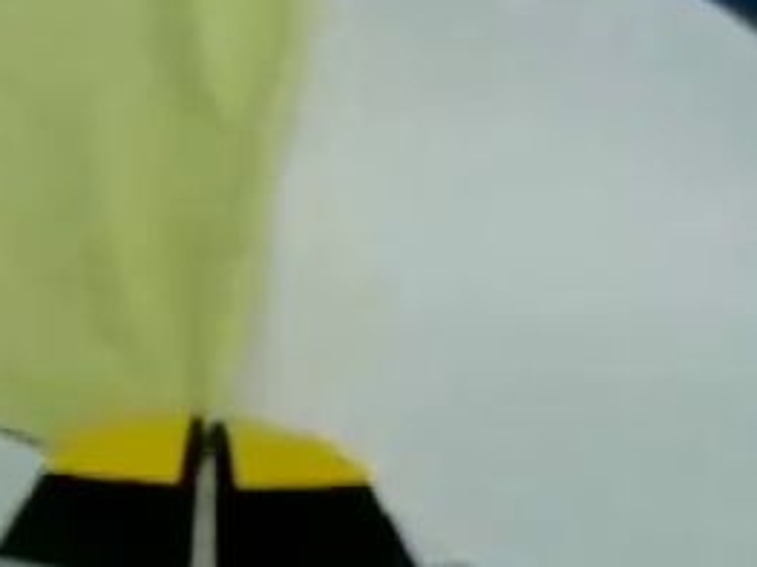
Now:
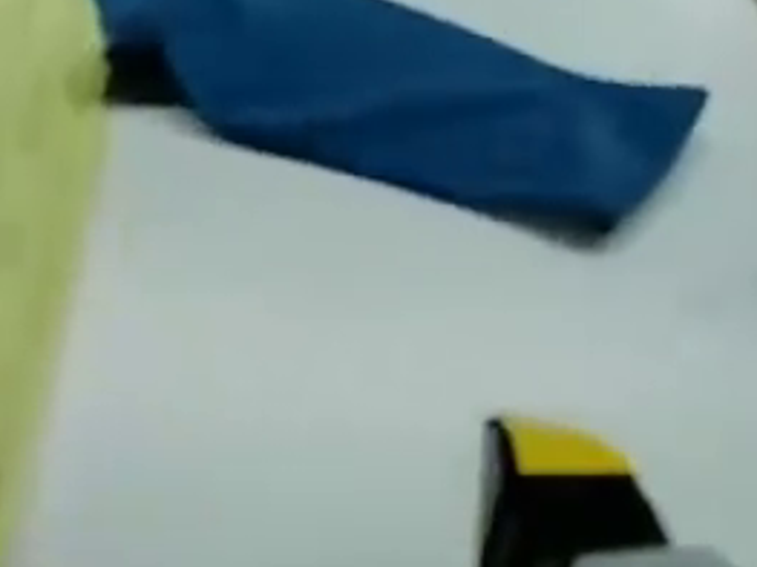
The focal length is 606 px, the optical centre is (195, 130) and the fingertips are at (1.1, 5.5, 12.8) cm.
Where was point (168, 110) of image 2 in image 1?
out of view
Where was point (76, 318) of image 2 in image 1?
[320, 39]
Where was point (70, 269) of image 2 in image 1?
out of view
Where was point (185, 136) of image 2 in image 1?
out of view
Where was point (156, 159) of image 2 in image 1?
out of view
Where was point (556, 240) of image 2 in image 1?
out of view
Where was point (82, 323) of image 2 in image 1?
[328, 46]
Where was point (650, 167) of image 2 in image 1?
out of view
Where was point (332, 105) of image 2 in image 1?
out of view
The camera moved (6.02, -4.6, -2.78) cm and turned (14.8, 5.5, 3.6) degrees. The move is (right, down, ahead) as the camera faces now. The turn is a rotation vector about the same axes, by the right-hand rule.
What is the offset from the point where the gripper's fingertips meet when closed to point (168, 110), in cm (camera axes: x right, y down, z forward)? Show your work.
Match in image 1: out of view, so can't triangulate
Estimated depth ≈ 25.9 cm
Right of the camera = (x − centre x) × depth / focal length = (168 − 195) × 25.9 / 606 = -1.2 cm
Down from the camera = (y − centre y) × depth / focal length = (110 − 130) × 25.9 / 606 = -0.9 cm
From the fingertips = (right, down, depth) − fingertips = (-1.2, -0.9, 25.9) − (1.1, 5.5, 12.8) = (-2.3, -6.4, 13.1) cm
Between the fingers? no
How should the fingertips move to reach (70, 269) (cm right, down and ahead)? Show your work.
Match in image 1: out of view, so can't triangulate
Estimated depth ≈ 20.9 cm
Right of the camera = (x − centre x) × depth / focal length = (70 − 195) × 20.9 / 606 = -4.3 cm
Down from the camera = (y − centre y) × depth / focal length = (269 − 130) × 20.9 / 606 = 4.8 cm
From the fingertips = (right, down, depth) − fingertips = (-4.3, 4.8, 20.9) − (1.1, 5.5, 12.8) = (-5.4, -0.7, 8.1) cm
Between the fingers? no
